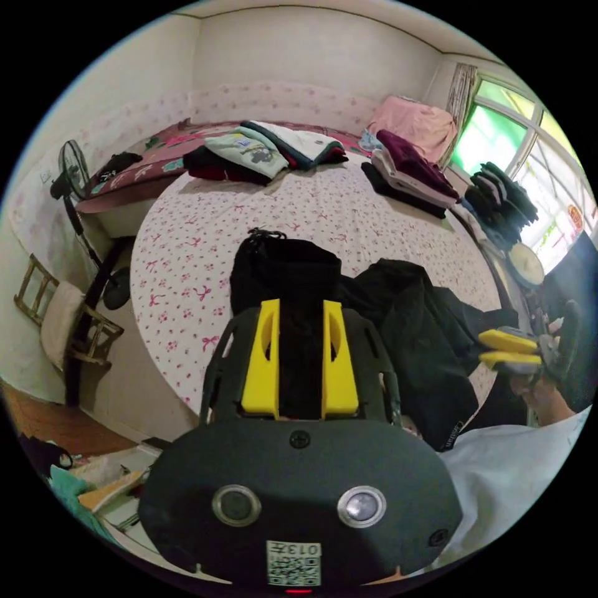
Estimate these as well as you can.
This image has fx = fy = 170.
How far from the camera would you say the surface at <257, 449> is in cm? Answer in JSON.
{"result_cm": 4.3}
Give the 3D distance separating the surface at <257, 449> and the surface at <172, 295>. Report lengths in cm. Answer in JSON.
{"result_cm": 28.9}
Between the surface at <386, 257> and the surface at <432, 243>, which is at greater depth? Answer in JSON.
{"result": "surface at <432, 243>"}
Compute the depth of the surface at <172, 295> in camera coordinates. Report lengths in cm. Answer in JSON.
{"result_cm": 24.5}
